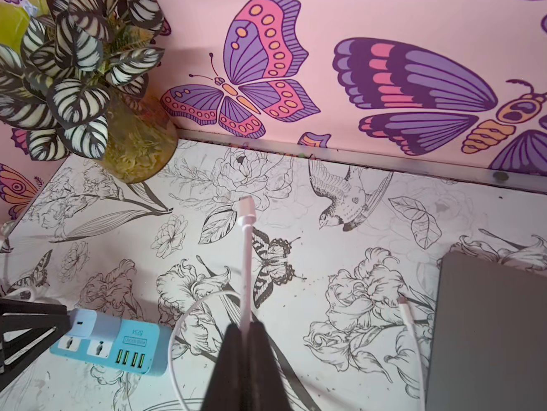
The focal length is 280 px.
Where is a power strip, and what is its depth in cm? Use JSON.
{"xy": [108, 341], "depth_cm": 33.7}
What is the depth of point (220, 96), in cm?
45.0
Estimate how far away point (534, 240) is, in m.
0.28
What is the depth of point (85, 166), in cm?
58.6
